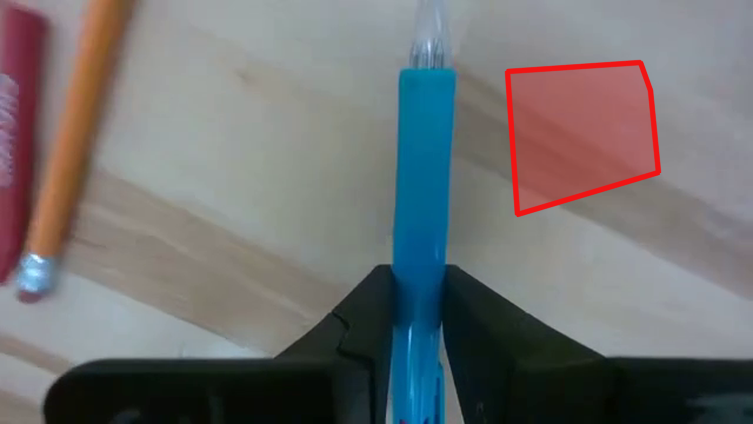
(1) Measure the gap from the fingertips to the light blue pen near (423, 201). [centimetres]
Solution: 2.7
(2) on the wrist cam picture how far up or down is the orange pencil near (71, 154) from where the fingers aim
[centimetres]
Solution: 3.3 up
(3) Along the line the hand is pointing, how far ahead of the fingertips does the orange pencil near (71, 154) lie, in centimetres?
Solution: 1.6
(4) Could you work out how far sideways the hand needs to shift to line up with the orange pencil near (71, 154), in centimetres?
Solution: 10.2 left
